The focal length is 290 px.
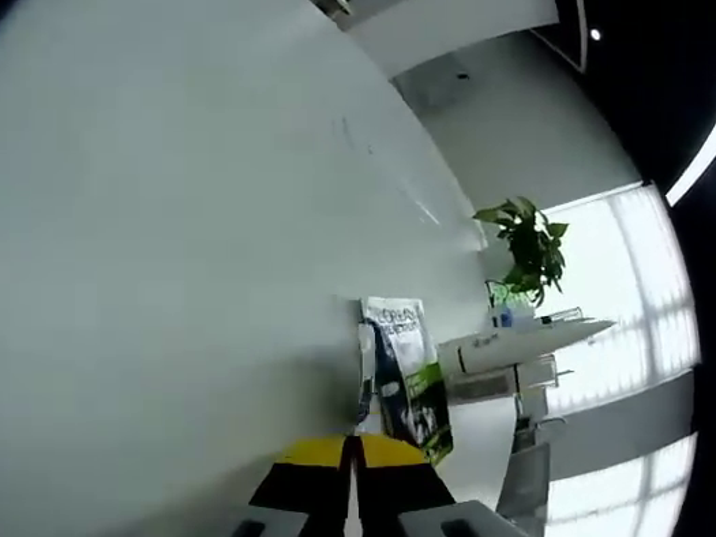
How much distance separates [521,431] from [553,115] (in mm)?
2802

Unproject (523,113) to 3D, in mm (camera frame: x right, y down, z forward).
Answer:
(1584, -1548, 2170)

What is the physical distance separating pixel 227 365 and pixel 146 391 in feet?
0.110

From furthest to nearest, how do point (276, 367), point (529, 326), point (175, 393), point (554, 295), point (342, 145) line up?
point (554, 295), point (342, 145), point (529, 326), point (276, 367), point (175, 393)

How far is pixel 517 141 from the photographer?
220.1 cm

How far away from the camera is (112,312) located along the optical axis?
0.064 meters

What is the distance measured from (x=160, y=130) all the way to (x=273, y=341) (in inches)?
4.35

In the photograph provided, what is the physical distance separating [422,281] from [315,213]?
17.1 cm

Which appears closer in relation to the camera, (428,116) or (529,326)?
(529,326)

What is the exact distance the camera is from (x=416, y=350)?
8.95 inches

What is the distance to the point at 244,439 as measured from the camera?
8.6 cm

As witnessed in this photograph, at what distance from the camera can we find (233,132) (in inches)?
5.43

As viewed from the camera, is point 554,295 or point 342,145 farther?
point 554,295

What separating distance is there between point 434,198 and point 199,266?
0.528 meters

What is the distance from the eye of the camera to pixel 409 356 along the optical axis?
21.3 centimetres

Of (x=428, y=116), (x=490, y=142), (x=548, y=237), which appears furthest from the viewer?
(x=428, y=116)

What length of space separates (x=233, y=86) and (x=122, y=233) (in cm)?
13.1

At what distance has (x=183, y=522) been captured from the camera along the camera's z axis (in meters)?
0.051

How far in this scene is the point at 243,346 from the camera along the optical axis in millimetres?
103

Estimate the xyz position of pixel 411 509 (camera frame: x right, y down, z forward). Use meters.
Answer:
(0.014, 0.058, 0.051)

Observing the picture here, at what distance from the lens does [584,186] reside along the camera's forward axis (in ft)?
6.156

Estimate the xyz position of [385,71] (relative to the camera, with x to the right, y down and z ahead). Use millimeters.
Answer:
(258, -1826, 2198)

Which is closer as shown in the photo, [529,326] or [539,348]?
[539,348]
